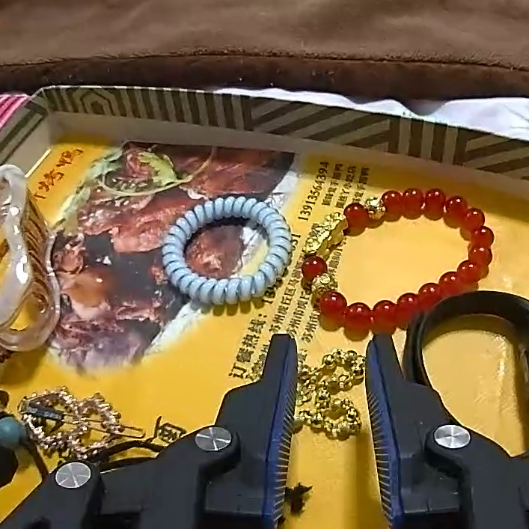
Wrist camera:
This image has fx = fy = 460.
**Question:** Do you know how wide the jewelry seen at (200, 288) is, in cm? Number only.
**Answer:** 5.4

**Question:** How far does the camera sit from the jewelry seen at (200, 288), in cm? Number only.
**Answer:** 17.1

